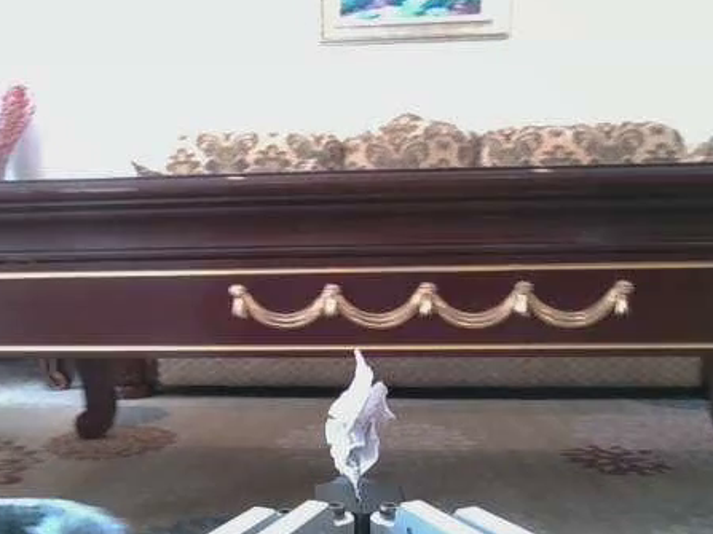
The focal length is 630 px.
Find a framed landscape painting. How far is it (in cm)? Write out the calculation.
Location: (374, 2)
Edge pixels: (323, 2), (511, 2)
Size in the image = 511 − 323 = 188 px
Real size ≈ 78.2 cm
Depth = focal length × real size ÷ size in the image = 630 × 78.2 ÷ 188 = 262.1 cm
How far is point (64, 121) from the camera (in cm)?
280.8
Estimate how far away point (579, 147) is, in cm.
232.5
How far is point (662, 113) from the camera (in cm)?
257.2
